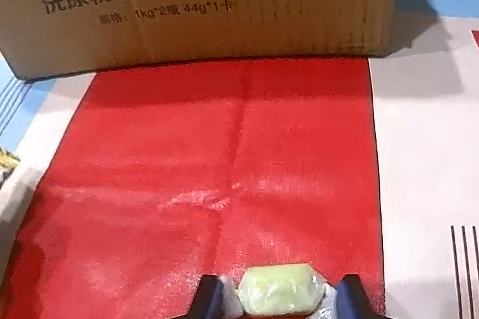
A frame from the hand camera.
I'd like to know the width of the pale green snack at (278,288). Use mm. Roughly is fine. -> 16 mm.
